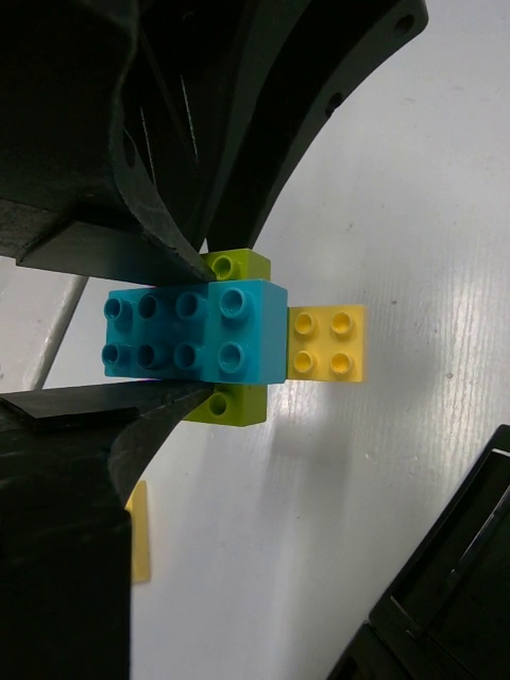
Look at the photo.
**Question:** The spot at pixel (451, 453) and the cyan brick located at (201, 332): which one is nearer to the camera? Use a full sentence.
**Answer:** Comparing the spot at pixel (451, 453) and the cyan brick located at (201, 332), the smaller distance from the camera belongs to the cyan brick located at (201, 332).

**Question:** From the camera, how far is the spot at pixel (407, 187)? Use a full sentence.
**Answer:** From the lens, the spot at pixel (407, 187) is about 0.327 metres away.

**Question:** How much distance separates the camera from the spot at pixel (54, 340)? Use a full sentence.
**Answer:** The spot at pixel (54, 340) lies at roughly 0.376 metres from the camera.

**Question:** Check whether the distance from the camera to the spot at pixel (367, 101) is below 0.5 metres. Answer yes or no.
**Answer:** yes

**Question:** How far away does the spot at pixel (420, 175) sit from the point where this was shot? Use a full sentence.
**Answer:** From the lens, the spot at pixel (420, 175) is about 0.328 metres away.

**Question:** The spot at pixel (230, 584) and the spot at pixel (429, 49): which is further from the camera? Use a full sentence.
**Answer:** Between the spot at pixel (230, 584) and the spot at pixel (429, 49), the one lying at greater depth is the spot at pixel (429, 49).

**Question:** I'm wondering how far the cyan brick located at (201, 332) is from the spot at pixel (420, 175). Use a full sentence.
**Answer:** In the real scene, the spot at pixel (420, 175) and the cyan brick located at (201, 332) are separated by 0.275 metres, point to point.

